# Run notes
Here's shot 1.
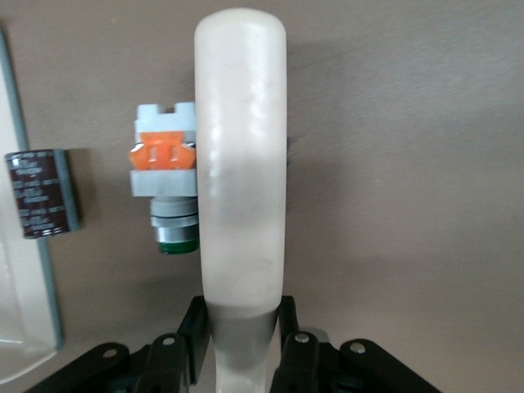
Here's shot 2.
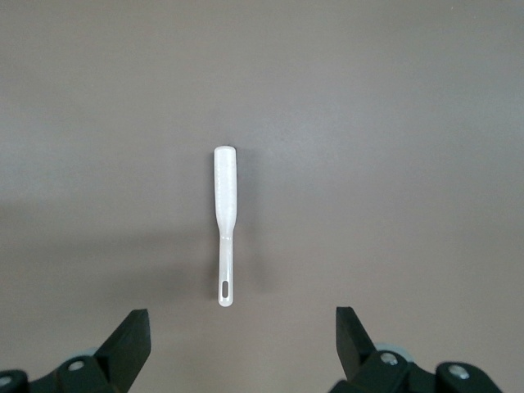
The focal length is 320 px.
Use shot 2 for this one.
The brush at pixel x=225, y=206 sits 22.1 inches from the camera.
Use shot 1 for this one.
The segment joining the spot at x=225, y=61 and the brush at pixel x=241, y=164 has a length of 1.5 inches.
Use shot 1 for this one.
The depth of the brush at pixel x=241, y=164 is 5.0 inches.
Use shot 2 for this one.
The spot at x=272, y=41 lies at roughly 23.4 inches from the camera.
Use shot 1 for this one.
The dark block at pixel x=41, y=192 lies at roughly 7.4 inches from the camera.
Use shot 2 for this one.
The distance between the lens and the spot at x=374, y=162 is 24.3 inches.
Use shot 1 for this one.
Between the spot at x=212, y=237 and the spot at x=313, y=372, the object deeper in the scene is the spot at x=212, y=237.
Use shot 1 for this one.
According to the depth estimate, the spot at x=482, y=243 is 6.9 inches from the camera.
